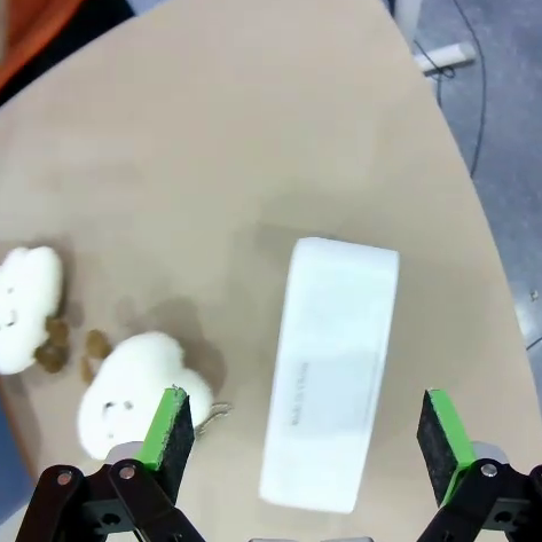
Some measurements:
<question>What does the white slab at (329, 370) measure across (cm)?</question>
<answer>Maybe 4.8 cm.</answer>
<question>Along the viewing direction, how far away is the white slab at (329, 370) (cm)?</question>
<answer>Maybe 17.9 cm.</answer>
